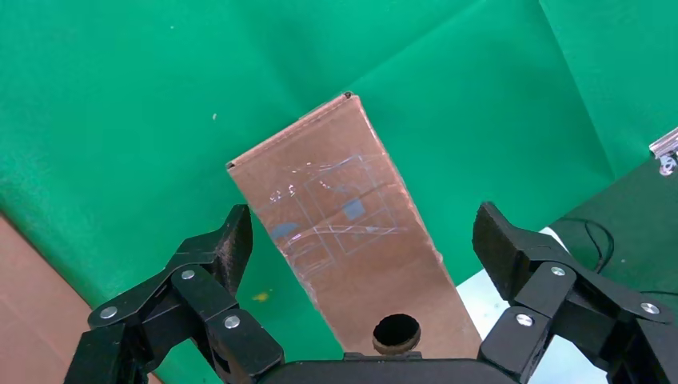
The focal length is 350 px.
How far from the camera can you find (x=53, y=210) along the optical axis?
0.275 meters

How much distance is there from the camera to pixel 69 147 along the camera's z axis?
264mm

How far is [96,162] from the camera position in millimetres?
271

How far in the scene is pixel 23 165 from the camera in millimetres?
262

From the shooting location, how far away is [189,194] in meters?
0.290

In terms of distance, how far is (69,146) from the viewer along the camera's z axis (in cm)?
26.4

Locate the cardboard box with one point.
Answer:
(352, 239)
